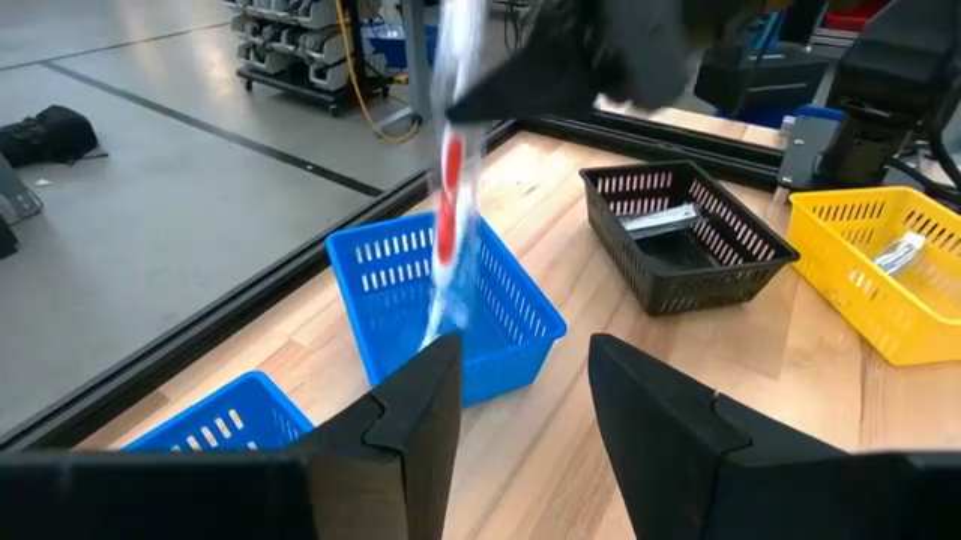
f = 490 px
Test item: indicate whether the blue bin near (x=379, y=252) is located left or right of the gripper. Answer in a sentence.
Relative to my fingers, the blue bin near (x=379, y=252) is on my left.
How far is it, along the gripper's heading, from the fingertips to the blue bin near (x=379, y=252) (cm)? A rough figure will do. Answer in a sentence.
Looking down the gripper's axis, the fingertips are behind the blue bin near (x=379, y=252) by 25 cm.
Looking at this photo, what's the depth of the black bin near (x=692, y=255) (cm)? A rough figure will do. Answer in a sentence.
Seen from the camera, the black bin near (x=692, y=255) lies at a depth of 42 cm.
What direction, left or right, puts the gripper in line with the black bin near (x=692, y=255)? Answer in a sentence.
Measured against the claw, the black bin near (x=692, y=255) lies right.
